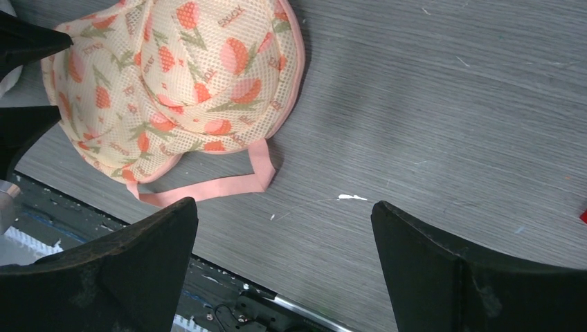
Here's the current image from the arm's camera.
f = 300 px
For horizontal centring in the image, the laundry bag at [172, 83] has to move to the right.
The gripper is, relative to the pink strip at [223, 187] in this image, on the right.
